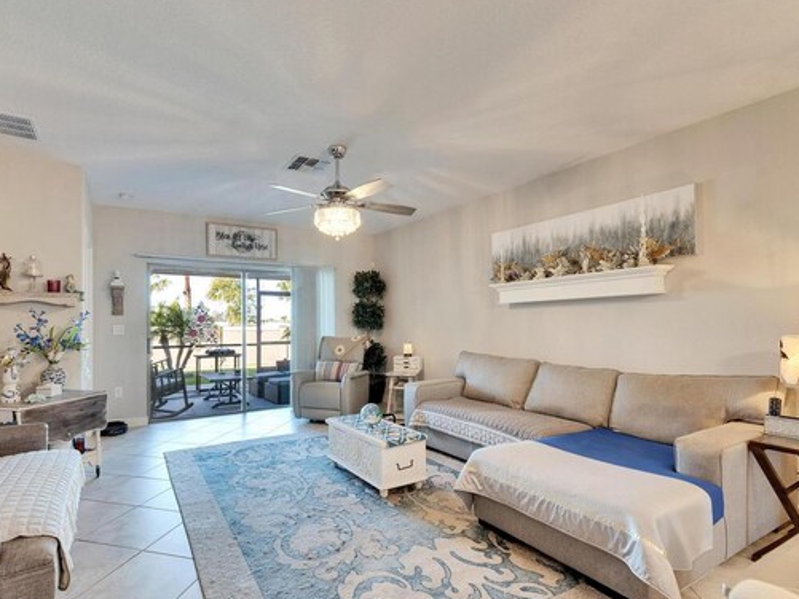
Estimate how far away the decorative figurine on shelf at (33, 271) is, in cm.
342.6
